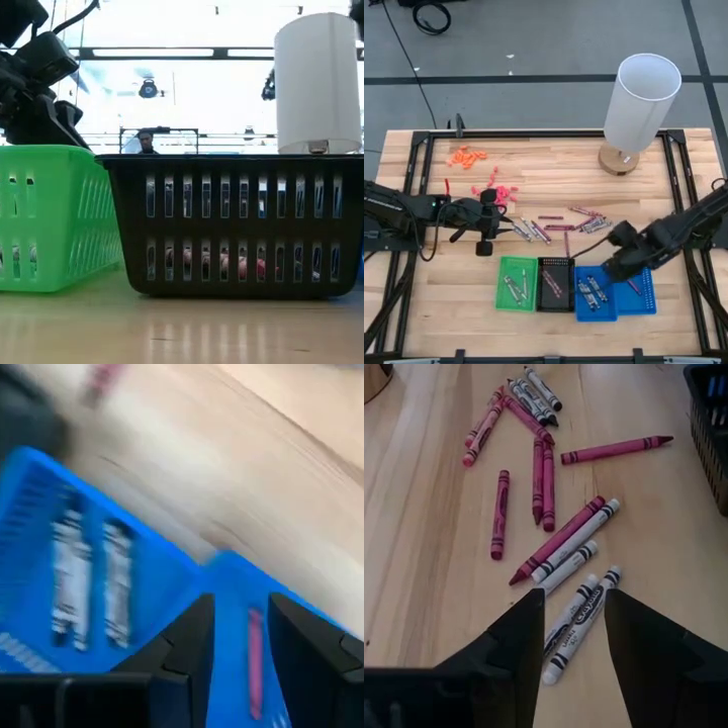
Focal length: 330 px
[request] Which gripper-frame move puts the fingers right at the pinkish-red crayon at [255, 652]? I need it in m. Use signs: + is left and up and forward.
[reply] -0.02, -0.09, +0.09
